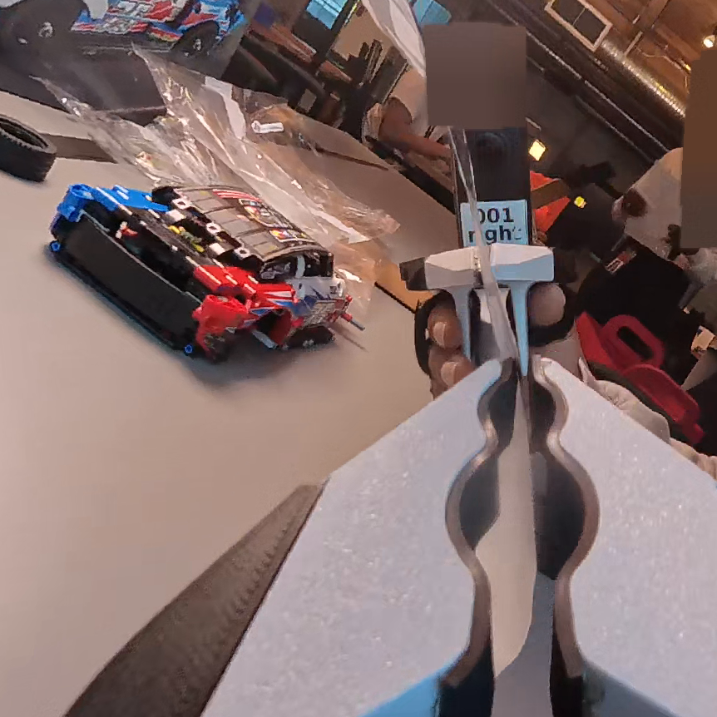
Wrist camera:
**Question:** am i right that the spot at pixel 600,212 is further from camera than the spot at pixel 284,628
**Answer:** yep

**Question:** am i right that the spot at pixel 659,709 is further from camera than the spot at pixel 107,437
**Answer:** nope

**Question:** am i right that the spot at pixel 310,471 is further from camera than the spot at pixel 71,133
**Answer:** nope

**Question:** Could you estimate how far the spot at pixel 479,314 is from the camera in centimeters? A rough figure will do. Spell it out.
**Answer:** twenty-nine centimetres

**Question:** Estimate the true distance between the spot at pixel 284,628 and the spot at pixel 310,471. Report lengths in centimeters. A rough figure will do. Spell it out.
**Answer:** thirty-one centimetres

